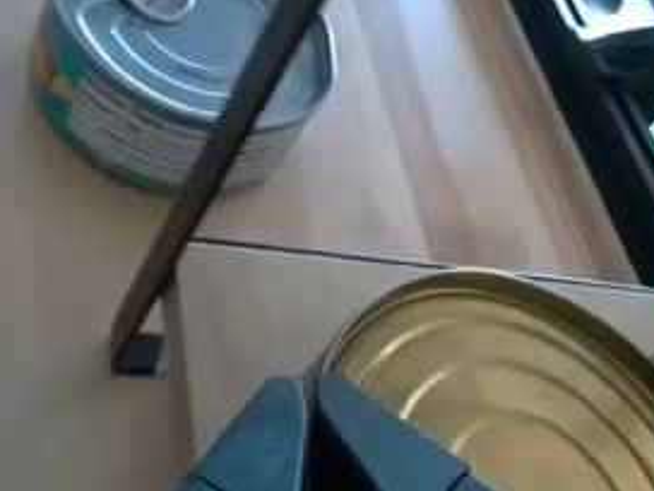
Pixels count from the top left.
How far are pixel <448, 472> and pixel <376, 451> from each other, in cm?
Approximately 0.8 cm.
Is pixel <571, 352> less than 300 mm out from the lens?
Yes.
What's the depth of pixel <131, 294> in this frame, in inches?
Approximately 6.8 in.
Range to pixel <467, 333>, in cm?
Approximately 13.0 cm.
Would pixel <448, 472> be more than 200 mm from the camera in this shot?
No.
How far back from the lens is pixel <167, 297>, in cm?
Approximately 15.2 cm.
